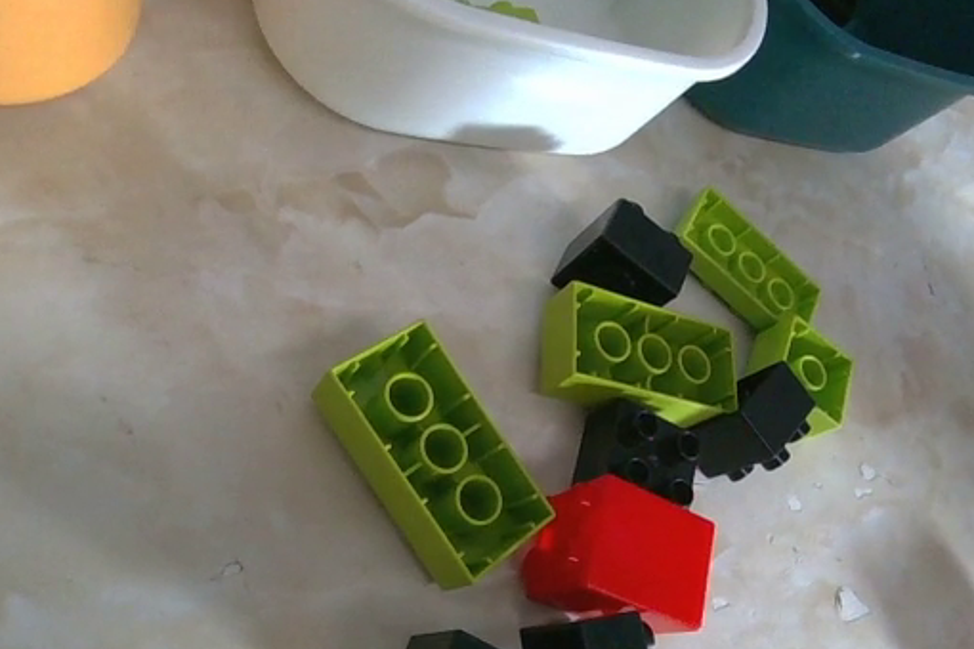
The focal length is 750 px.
Operator: Give the 3D distance separating the long lime brick at pixel (x=398, y=403) and the red lego at pixel (x=619, y=546).
[A] 6.9 centimetres
[B] 30.9 centimetres
[C] 14.6 centimetres
Robot: A
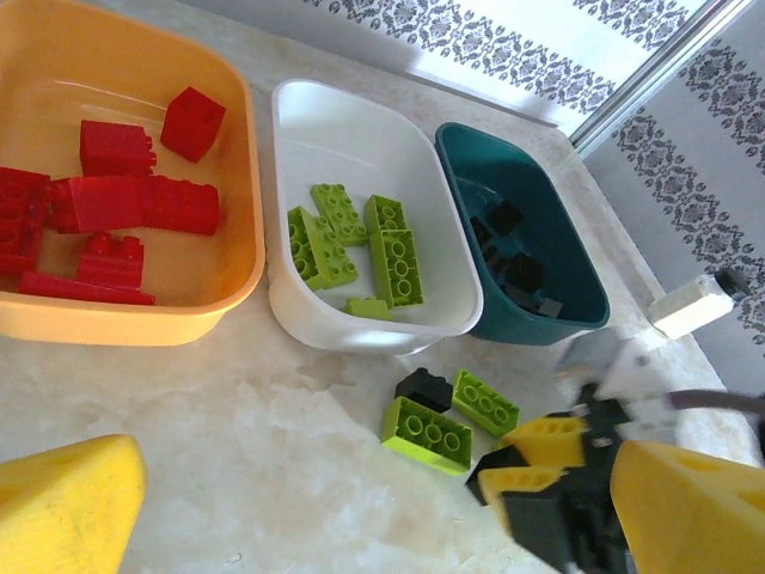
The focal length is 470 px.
Operator: Give the 3D distance separating the orange-yellow tray at pixel (x=78, y=62) and the lime green plastic brick at pixel (x=415, y=431).
[A] 36.4 centimetres
[B] 172.5 centimetres
[C] 79.2 centimetres
Robot: A
